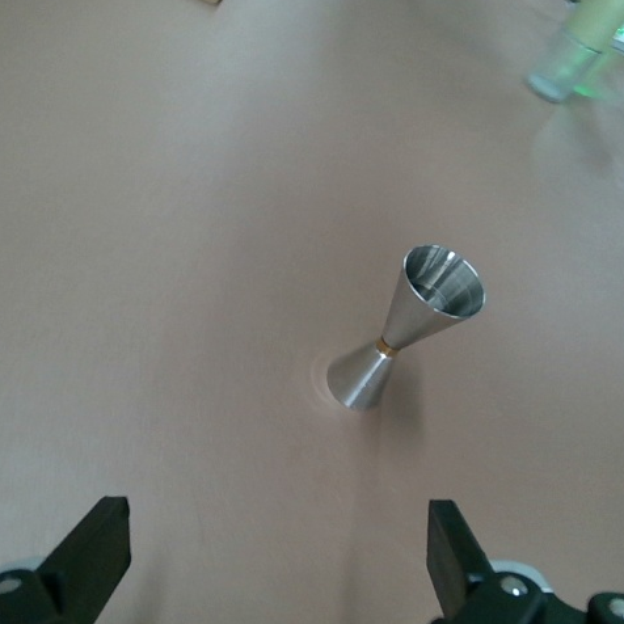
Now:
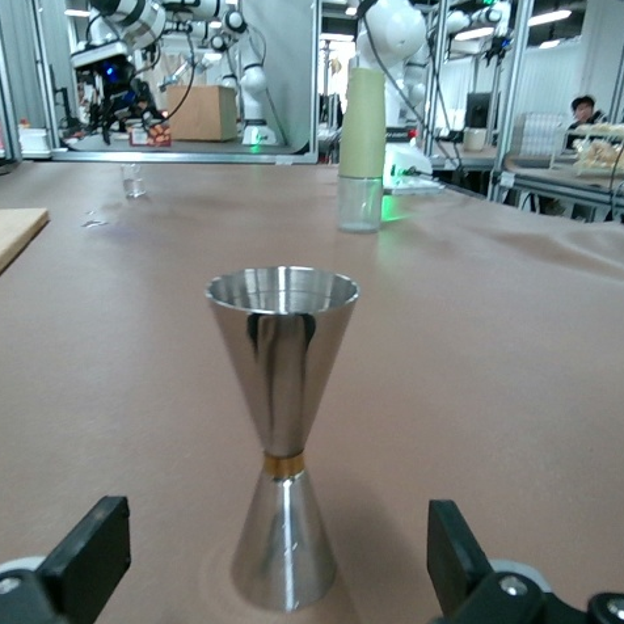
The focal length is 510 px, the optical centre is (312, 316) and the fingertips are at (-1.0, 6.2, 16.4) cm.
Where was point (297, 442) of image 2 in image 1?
[399, 345]
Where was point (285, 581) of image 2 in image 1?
[352, 394]
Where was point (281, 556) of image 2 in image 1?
[357, 383]
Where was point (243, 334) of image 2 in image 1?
[404, 288]
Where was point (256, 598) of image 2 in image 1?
[334, 389]
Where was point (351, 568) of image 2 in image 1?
[389, 401]
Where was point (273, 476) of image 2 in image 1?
[379, 348]
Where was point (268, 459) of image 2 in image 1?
[381, 339]
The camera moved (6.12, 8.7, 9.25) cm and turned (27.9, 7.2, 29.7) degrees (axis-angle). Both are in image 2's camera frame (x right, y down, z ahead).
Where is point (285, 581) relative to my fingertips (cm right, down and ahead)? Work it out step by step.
Match in image 1: (352, 394)
Lens distortion: small
Without the rotation = (352, 394) rotated by (-27.9, -7.2, -29.7) degrees = (404, 657)
Parallax in x = 404 - 285 = 119 px
Pixels from centre = 404 - 312 = 92 px
Depth = (focal length * move right - pixels from centre * move ahead) / parallax = (510 * 6.12 - 92 * 9.25) / 119 = (3121.2 - 851) / 119 = 2270.2 / 119 = 19.1 cm
Right of the camera = (x - centre x) * depth / focal length = (285 - 312) * 19.1 / 510 = -1.0 cm
Down from the camera = (y - centre y) * depth / focal length = (581 - 316) * 19.1 / 510 = 9.9 cm
Offset = (right, down, depth) - fingertips = (-1.0, 9.9, 19.1) - (-1.0, 6.2, 16.4) = (0.0, 3.7, 2.7) cm
If I closed now, would that point be between the fingertips? no
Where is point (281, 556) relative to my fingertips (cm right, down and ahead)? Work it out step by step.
Match in image 1: (357, 383)
Lens distortion: small
Without the rotation = (357, 383) rotated by (-27.9, -7.2, -29.7) degrees = (401, 640)
Parallax in x = 401 - 281 = 120 px
Pixels from centre = 401 - 312 = 89 px
Depth = (focal length * move right - pixels from centre * move ahead) / parallax = (510 * 6.12 - 89 * 9.25) / 120 = (3121.2 - 823.25) / 120 = 2297.95 / 120 = 19.1 cm
Right of the camera = (x - centre x) * depth / focal length = (281 - 312) * 19.1 / 510 = -1.2 cm
Down from the camera = (y - centre y) * depth / focal length = (556 - 316) * 19.1 / 510 = 9.0 cm
Offset = (right, down, depth) - fingertips = (-1.2, 9.0, 19.1) - (-1.0, 6.2, 16.4) = (-0.2, 2.8, 2.7) cm
If I closed now, would that point be between the fingertips? no
